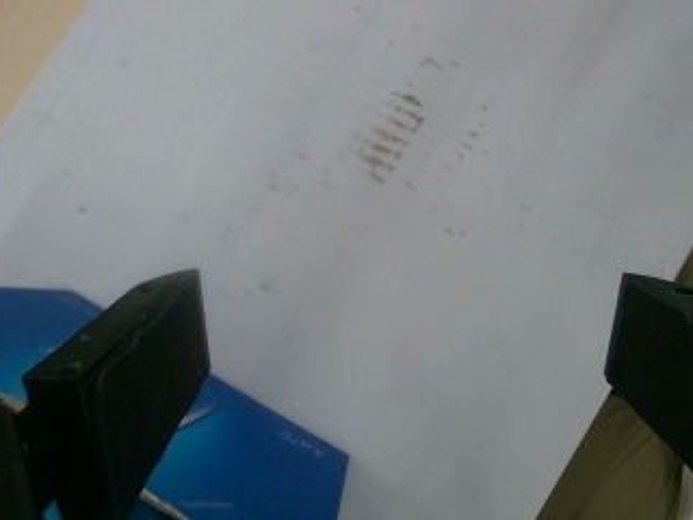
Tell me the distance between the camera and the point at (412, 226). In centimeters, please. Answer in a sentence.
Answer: Along the camera's viewing axis, the point at (412, 226) is 35.4 centimetres out.
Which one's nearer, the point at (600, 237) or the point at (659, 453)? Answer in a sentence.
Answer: Between the point at (600, 237) and the point at (659, 453), the one closer to the camera is the point at (600, 237).
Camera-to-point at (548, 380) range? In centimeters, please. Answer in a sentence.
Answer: The camera's distance to the point at (548, 380) comes out to 34.3 centimetres.
